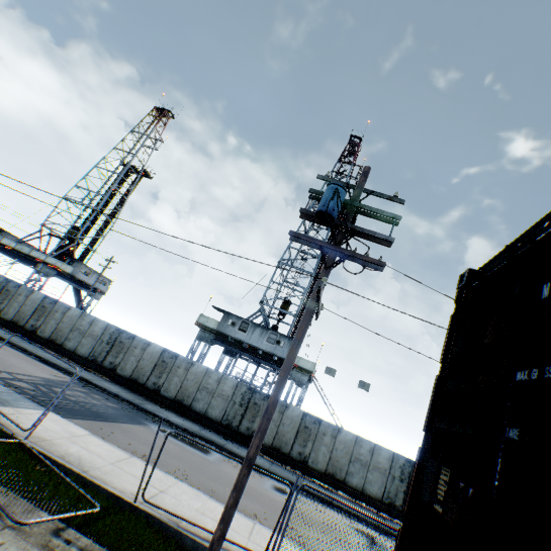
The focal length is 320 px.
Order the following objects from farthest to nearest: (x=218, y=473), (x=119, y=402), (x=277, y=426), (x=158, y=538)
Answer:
(x=277, y=426)
(x=119, y=402)
(x=218, y=473)
(x=158, y=538)

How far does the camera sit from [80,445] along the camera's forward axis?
1098 centimetres

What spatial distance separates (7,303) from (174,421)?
1788cm

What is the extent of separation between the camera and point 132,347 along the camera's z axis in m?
24.5

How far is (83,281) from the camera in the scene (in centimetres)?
4178

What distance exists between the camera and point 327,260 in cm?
739

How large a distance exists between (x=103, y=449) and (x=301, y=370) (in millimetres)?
17852

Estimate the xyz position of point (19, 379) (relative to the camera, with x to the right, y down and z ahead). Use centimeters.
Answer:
(-1182, 481, 1585)

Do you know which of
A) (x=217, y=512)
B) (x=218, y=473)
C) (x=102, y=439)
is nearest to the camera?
(x=217, y=512)

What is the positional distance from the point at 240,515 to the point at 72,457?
5.48 metres

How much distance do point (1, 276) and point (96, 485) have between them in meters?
26.3

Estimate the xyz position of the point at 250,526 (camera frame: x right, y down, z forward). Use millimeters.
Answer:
(-751, 7817, 10318)

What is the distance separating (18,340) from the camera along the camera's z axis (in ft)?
78.1

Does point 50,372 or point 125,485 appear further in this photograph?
point 50,372

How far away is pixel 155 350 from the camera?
79.4 feet

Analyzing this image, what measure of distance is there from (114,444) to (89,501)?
16.9 ft

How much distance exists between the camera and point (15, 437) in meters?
9.77

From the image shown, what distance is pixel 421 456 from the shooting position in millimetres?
3031

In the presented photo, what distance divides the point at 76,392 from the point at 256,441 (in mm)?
15554

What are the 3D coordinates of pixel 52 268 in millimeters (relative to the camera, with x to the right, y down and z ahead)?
(-25366, -880, 38493)

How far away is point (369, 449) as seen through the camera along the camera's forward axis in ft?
66.9

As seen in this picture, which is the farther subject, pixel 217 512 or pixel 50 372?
pixel 50 372

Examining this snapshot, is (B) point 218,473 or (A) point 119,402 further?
(A) point 119,402
